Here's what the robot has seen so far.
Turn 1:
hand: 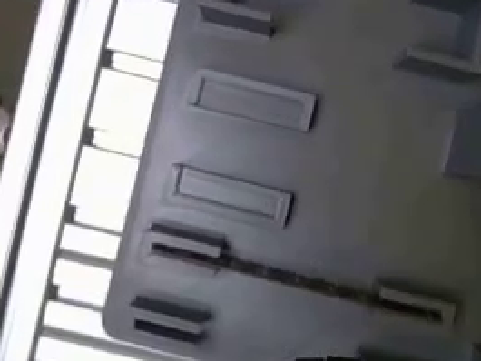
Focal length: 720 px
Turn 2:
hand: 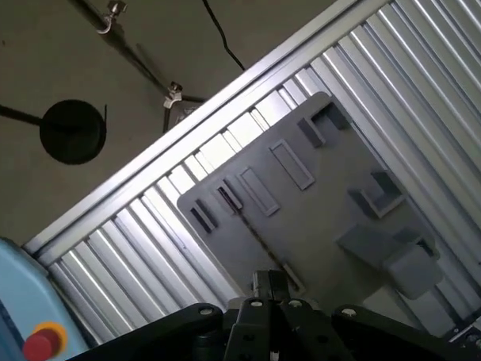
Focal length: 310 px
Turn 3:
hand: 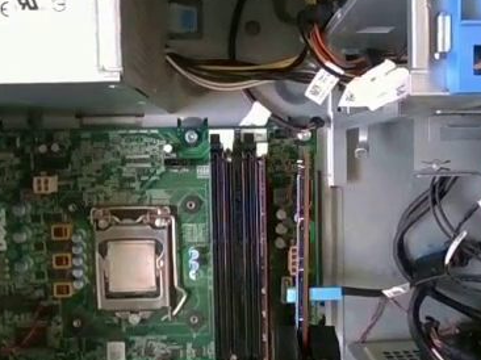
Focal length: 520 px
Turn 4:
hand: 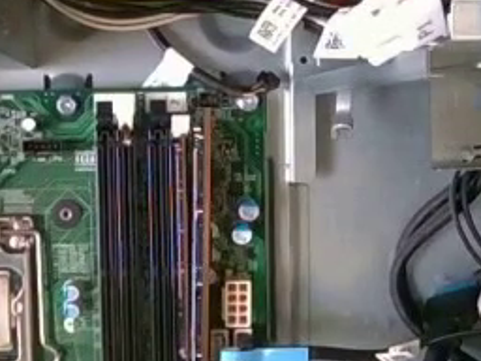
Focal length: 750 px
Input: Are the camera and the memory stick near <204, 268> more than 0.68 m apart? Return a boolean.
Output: false
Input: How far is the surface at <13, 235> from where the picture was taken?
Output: 0.29 m
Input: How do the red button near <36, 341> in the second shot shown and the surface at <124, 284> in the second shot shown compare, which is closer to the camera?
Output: the red button near <36, 341> in the second shot shown
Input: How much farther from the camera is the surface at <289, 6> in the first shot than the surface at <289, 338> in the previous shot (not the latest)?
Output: 0.20 m
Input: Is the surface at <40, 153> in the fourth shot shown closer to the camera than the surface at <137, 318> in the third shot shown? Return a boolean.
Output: true
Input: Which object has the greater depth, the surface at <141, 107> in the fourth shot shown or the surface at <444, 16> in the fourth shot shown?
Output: the surface at <141, 107> in the fourth shot shown
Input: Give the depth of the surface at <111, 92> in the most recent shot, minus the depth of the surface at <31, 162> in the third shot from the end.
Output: -0.87 m
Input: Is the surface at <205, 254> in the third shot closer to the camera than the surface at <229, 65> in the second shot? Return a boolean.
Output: true
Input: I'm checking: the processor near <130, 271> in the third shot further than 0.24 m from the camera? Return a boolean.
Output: true
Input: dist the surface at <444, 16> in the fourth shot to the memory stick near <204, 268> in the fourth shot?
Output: 0.15 m
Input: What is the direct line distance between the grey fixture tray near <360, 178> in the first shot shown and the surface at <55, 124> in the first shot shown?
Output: 0.15 m
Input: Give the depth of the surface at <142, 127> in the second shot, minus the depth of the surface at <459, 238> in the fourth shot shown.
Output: 0.82 m
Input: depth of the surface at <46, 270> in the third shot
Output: 0.34 m
